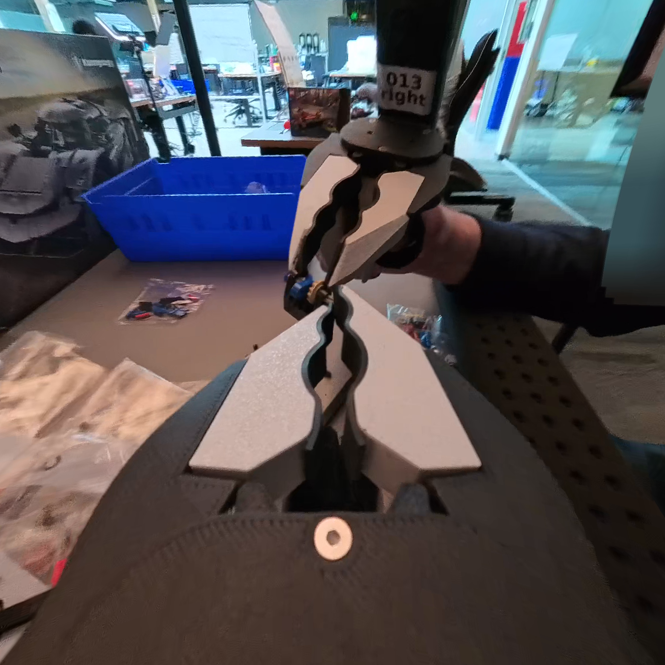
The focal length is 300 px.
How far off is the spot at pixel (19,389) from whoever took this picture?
The spot at pixel (19,389) sits 10.5 inches from the camera.
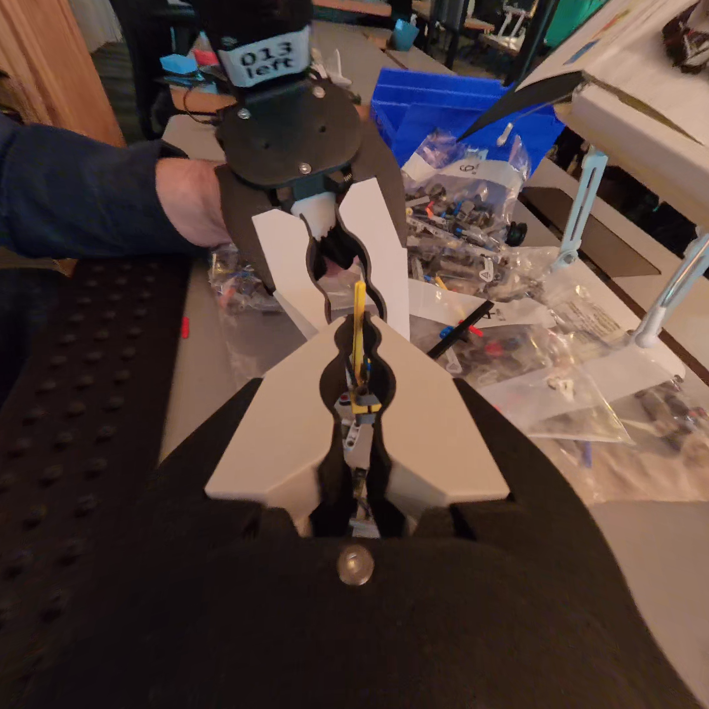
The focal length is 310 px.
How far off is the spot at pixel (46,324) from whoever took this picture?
The spot at pixel (46,324) sits 10.0 inches from the camera.
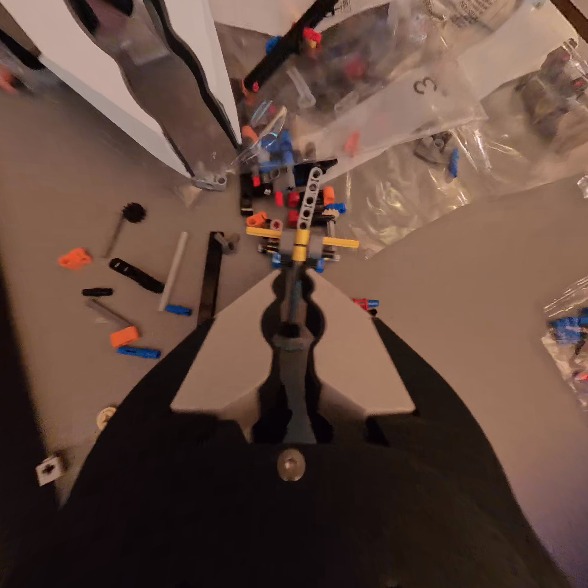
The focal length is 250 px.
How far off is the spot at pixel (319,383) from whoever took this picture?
The spot at pixel (319,383) sits 2.8 inches from the camera.
